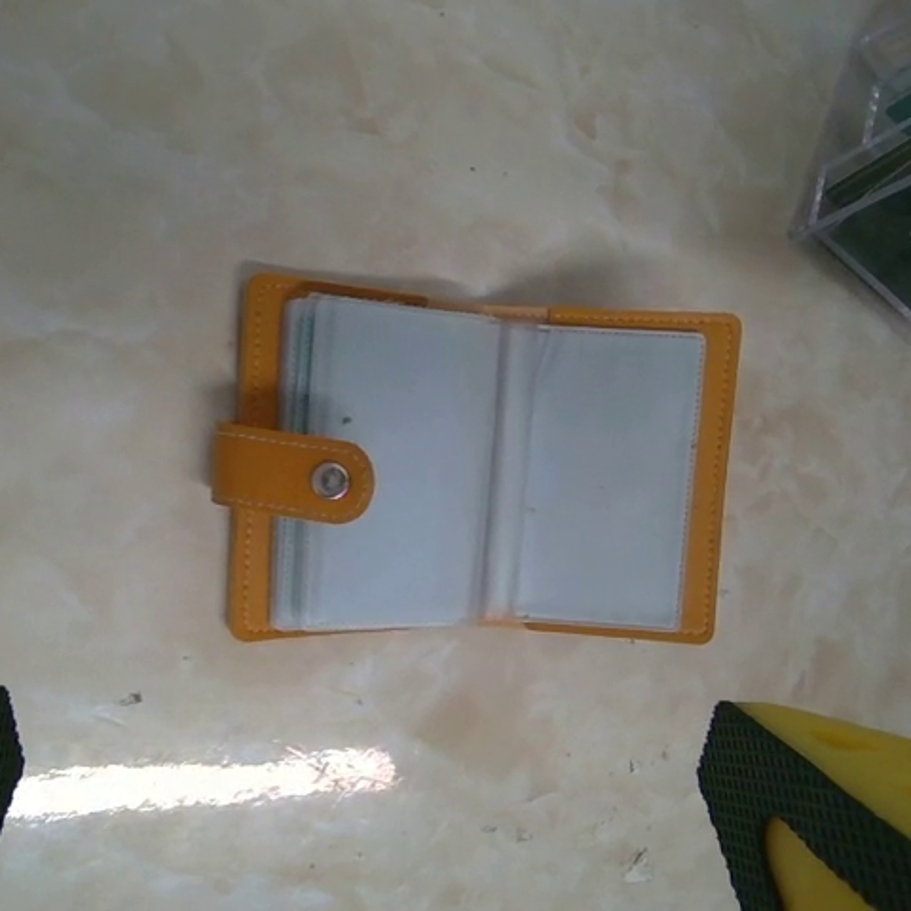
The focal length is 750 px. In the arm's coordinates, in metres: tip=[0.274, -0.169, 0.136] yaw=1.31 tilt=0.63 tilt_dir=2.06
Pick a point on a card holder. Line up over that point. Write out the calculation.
Card holder: at (543, 446)
Going straight down, the gripper lands at: (148, 568)
Error right in the image ≈ 0.123 m
Error up in the image ≈ 0.033 m
Image right, in the arm's axes = (cos(yaw), sin(yaw)) = (cos(1.31), sin(1.31)) = (0.258, 0.966)
Image up, in the arm's axes = (-sin(yaw), cos(yaw)) = (-0.966, 0.258)
Move = error right × image right + error up × image up = 0.123 × (0.258, 0.966) + 0.033 × (-0.966, 0.258) = (0.000, 0.127) m
Goal = tip + move = (0.274, -0.169) + (0.000, 0.127) = (0.274, -0.042) m
Length of the move = √(0.000² + 0.127²) = 0.127 m
Already lined up (within 0.02 m)? 0.127 ≥ 0.02, so no
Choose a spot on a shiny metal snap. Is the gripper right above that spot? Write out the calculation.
Shiny metal snap: at (333, 483)
Going straight down, the gripper lands at: (148, 568)
Error right in the image ≈ 0.039 m
Error up in the image ≈ 0.025 m
Image right, in the arm's axes = (cos(yaw), sin(yaw)) = (cos(1.31), sin(1.31)) = (0.258, 0.966)
Image up, in the arm's axes = (-sin(yaw), cos(yaw)) = (-0.966, 0.258)
Move = error right × image right + error up × image up = 0.039 × (0.258, 0.966) + 0.025 × (-0.966, 0.258) = (-0.014, 0.044) m
Goal = tip + move = (0.274, -0.169) + (-0.014, 0.044) = (0.260, -0.125) m
Length of the move = √((-0.014)² + 0.044²) = 0.046 m
Lined up (within 0.02 m)? 0.046 ≥ 0.02, so no
